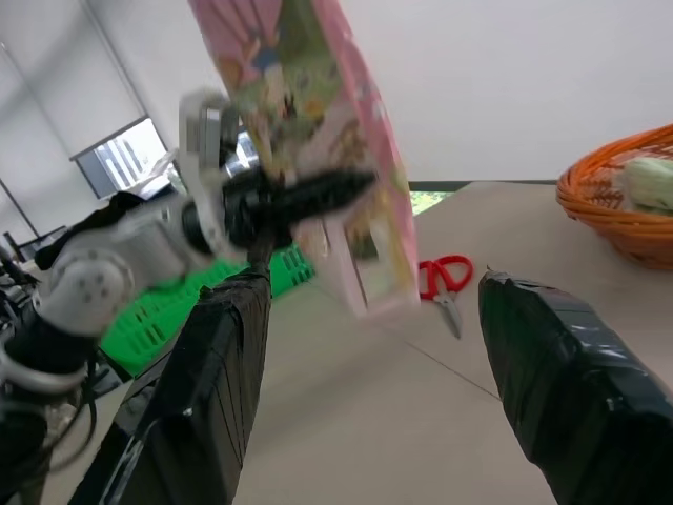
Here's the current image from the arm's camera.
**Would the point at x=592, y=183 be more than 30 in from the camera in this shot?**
nope

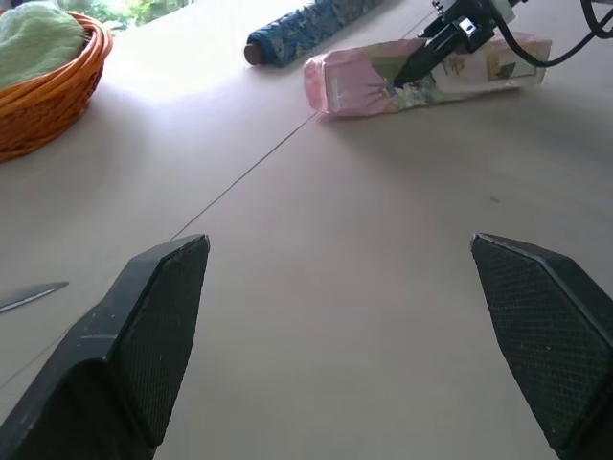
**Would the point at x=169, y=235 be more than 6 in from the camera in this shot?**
yep

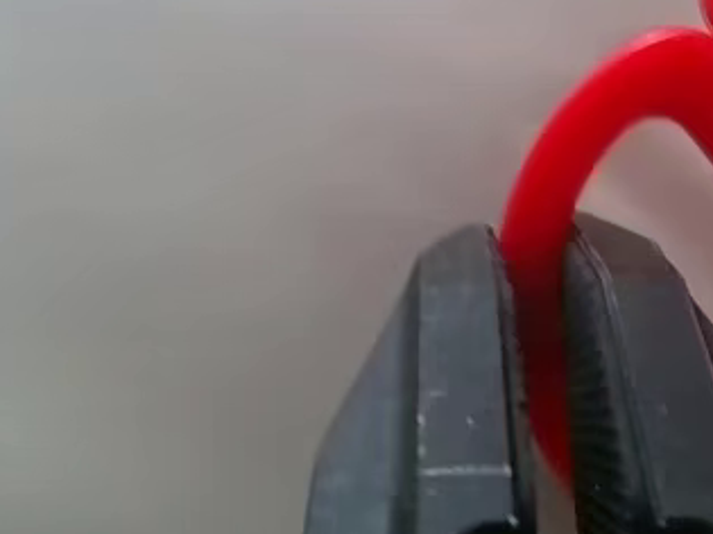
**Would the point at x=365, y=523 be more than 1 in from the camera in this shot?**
yep

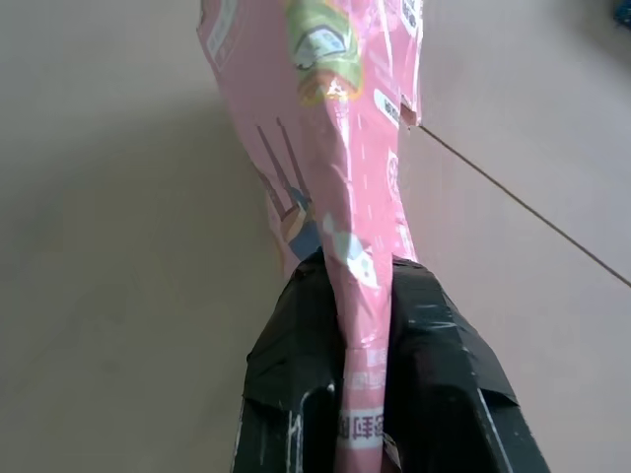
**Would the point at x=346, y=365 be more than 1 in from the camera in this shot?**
yep

